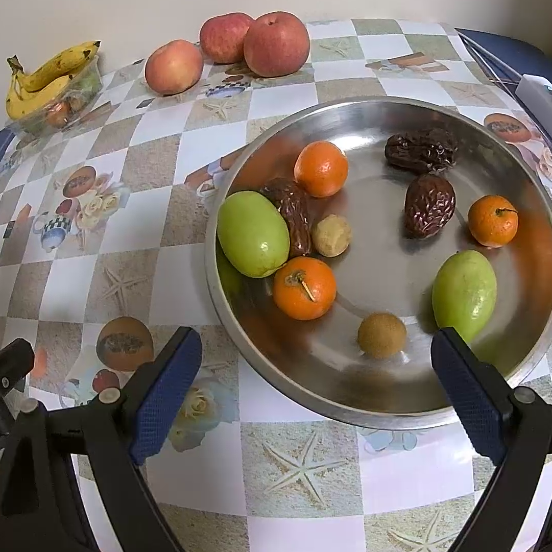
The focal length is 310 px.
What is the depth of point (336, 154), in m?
0.20
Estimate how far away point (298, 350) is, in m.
0.17
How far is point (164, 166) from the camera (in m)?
0.26
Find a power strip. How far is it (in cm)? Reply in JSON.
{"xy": [535, 91], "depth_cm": 25.4}
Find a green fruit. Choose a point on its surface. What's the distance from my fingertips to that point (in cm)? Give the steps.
Where the fingertips would meet: at (316, 331), depth ≈ 12.9 cm
Green fruit: at (252, 232), depth ≈ 16.2 cm
Forward = object depth − fingertip depth = 16.2 − 12.9 = 3.3 cm
Right of the fingertips ≈ -3.4 cm
Down from the fingertips ≈ -4.3 cm
Total distance = √(forward² + right² + down²) = √(3.3² + (-3.4)² + (-4.3)²) = 6.4 cm
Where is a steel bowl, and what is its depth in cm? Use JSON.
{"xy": [311, 361], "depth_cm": 16.6}
